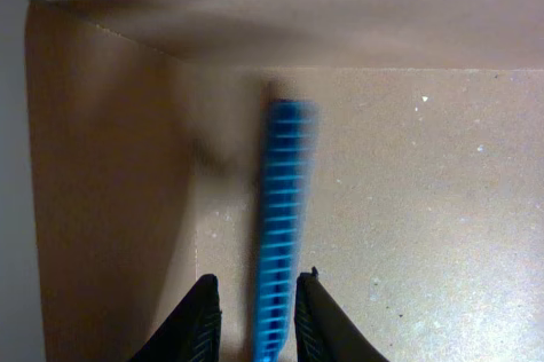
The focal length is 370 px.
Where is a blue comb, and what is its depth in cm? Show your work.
Location: (291, 115)
Edges: (261, 232), (299, 236)
Apparent size = sqrt((299 - 261)^2 + (236 - 232)^2) = 38 px
True size ≈ 1.3 cm
Depth = focal length * true size / apparent size = 370 * 1.3 / 38 = 12.7 cm
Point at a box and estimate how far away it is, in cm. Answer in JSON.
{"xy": [451, 234], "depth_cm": 12.4}
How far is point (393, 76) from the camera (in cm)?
12.0
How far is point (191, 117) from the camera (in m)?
0.125
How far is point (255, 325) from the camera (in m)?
0.136
